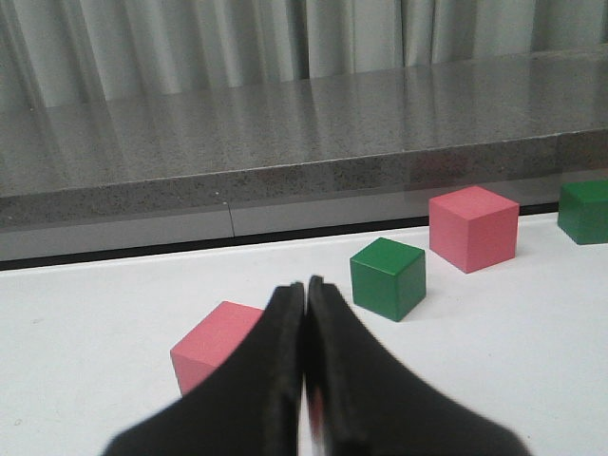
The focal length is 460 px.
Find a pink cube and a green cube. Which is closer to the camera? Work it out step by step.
Pink cube: at (471, 220), depth ≈ 43.5 cm
Green cube: at (387, 270), depth ≈ 39.1 cm
Depths: 39.1 < 43.5
Closer to the camera: green cube
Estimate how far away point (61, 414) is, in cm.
35.4
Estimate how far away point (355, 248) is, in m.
0.53
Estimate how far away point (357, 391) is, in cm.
7.0
